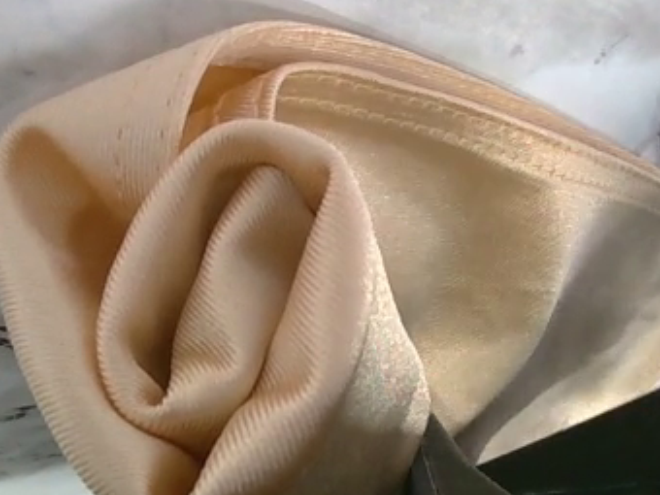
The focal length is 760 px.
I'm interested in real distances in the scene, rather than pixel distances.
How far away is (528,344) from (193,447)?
0.361 ft

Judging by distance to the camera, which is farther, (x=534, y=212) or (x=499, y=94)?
(x=534, y=212)

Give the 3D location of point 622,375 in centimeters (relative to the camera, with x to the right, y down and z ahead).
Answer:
(8.7, 3.8, 21.8)

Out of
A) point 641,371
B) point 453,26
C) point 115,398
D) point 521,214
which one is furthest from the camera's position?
point 641,371

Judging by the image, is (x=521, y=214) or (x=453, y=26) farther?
(x=521, y=214)

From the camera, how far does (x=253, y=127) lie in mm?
92

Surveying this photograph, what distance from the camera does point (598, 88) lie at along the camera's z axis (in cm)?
13.6

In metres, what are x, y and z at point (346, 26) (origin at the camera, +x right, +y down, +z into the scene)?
(0.002, -0.029, 0.103)

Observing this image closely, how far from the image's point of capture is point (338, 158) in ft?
0.30

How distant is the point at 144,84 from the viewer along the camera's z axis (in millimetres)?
90

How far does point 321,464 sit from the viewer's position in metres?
0.09

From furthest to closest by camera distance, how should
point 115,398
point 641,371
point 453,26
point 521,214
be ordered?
point 641,371
point 521,214
point 453,26
point 115,398

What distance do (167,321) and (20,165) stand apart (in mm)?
24

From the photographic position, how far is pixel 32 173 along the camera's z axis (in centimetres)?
9.0

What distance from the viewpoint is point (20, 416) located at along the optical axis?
4.69 inches

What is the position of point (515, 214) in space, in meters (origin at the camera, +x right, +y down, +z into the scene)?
(0.035, -0.006, 0.144)

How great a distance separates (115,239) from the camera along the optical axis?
0.10m

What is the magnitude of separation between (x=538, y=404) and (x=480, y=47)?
0.12 metres

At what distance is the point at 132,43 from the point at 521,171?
0.242 ft

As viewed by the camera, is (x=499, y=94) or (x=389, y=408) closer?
(x=389, y=408)

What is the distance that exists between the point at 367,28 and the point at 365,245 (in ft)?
0.10

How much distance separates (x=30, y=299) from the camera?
3.44 inches
